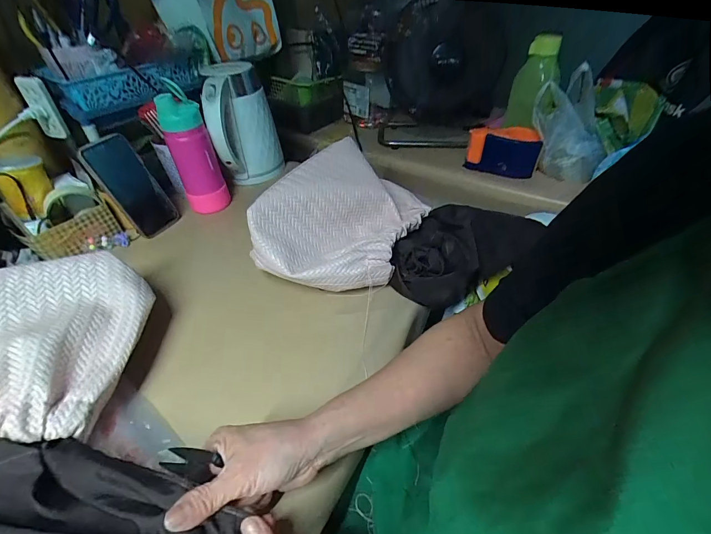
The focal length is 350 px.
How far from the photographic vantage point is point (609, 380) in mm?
184

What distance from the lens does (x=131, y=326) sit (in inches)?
16.04

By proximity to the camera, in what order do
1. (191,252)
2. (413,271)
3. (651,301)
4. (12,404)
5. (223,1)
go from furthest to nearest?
(223,1)
(191,252)
(413,271)
(12,404)
(651,301)

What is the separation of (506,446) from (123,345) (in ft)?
1.285

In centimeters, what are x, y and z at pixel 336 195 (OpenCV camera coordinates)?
(-2.8, -10.6, 52.4)

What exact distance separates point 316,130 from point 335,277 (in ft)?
2.313

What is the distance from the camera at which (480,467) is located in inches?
8.85

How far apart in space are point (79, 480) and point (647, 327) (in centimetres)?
39.9

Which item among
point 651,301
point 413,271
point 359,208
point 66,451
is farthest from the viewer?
point 359,208

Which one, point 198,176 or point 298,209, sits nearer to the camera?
point 298,209

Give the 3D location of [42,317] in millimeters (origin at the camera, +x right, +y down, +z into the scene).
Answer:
(-356, 57, 400)

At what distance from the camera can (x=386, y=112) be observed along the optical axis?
1056 mm

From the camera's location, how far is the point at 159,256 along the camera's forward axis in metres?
0.619

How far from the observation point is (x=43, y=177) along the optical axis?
23.14 inches

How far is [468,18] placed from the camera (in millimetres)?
751

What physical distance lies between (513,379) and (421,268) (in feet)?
0.842

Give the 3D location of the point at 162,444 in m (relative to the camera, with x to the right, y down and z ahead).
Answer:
(-0.196, 0.180, 0.357)

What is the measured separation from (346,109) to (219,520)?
0.995 m

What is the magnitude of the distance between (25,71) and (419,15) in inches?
32.65

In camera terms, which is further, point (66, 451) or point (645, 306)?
point (66, 451)

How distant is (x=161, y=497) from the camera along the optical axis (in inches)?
10.28

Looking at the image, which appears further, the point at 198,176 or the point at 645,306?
the point at 198,176

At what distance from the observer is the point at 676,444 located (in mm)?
131
